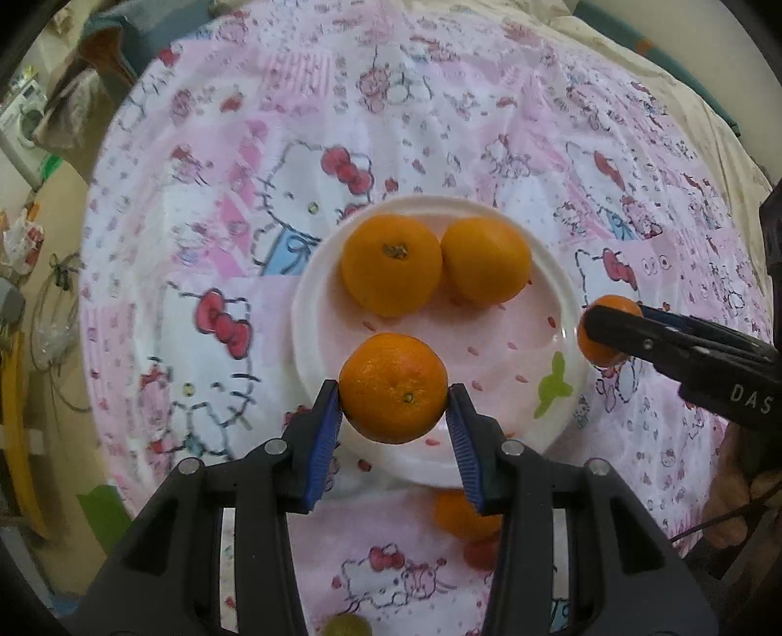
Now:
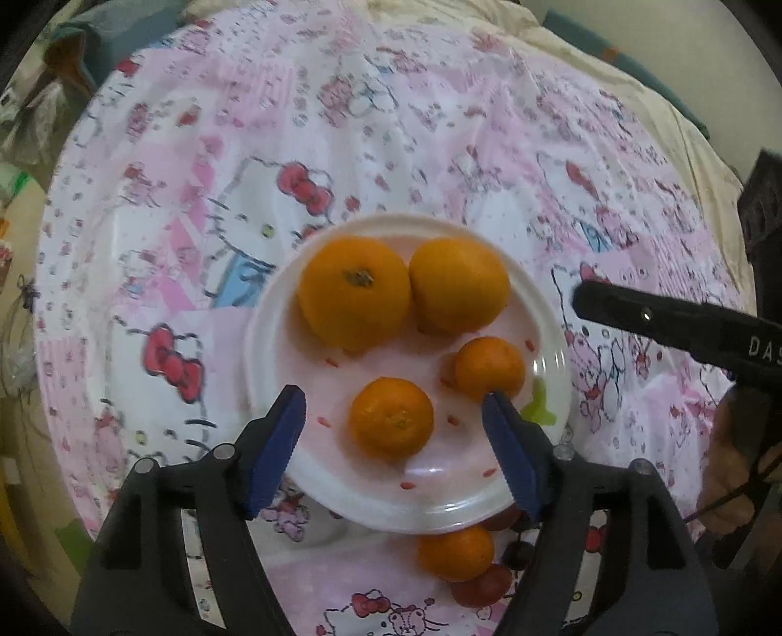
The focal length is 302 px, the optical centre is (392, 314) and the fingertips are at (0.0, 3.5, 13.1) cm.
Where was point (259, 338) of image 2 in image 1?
[303, 303]
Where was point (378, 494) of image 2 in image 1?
[404, 449]
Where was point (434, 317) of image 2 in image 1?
[464, 290]
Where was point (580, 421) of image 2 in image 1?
[595, 398]
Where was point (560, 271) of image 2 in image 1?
[584, 255]
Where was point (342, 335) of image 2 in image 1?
[379, 302]
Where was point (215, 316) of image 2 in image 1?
[264, 283]
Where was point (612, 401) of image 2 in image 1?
[627, 384]
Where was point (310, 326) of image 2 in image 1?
[351, 293]
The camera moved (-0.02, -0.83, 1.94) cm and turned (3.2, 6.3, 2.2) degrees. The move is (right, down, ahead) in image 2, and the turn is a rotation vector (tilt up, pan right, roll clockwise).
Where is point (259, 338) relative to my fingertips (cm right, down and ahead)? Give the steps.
Same point in image 1: (303, 303)
Lens distortion: too large to triangulate
Depth ≈ 14.8 cm
Right of the camera ≈ -7.0 cm
Down from the camera ≈ 1.3 cm
From the fingertips = (right, down, depth) - fingertips = (-7.0, 1.3, 14.8) - (0.0, 3.5, 13.1) = (-7.0, -2.2, 1.7) cm
Is that point where the fingertips would close? no
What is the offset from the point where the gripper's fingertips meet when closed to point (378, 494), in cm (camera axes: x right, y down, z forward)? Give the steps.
Same point in image 1: (404, 449)
Lens distortion: too large to triangulate
Depth ≈ 13.4 cm
Right of the camera ≈ -0.7 cm
Down from the camera ≈ 9.2 cm
From the fingertips = (right, down, depth) - fingertips = (-0.7, 9.2, 13.4) - (0.0, 3.5, 13.1) = (-0.7, 5.7, 0.3) cm
Is that point where the fingertips would close? no
